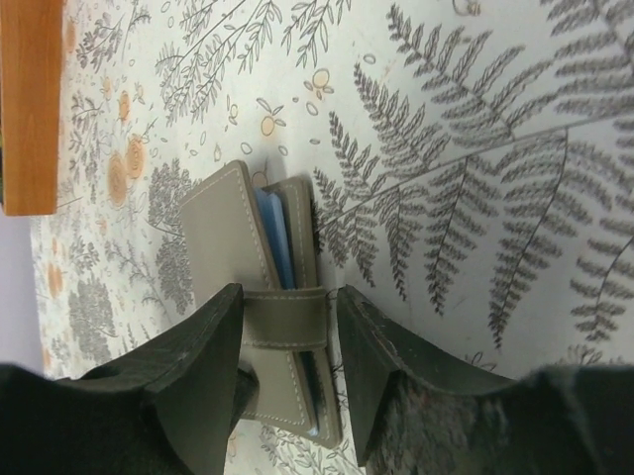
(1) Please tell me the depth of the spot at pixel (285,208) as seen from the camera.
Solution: Looks like 6.5 in.
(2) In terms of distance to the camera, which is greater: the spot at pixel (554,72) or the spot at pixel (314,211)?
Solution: Farther: the spot at pixel (314,211)
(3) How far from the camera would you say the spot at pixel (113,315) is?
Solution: About 13.5 in.
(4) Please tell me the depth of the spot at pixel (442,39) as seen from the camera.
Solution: I'd say 4.7 in.
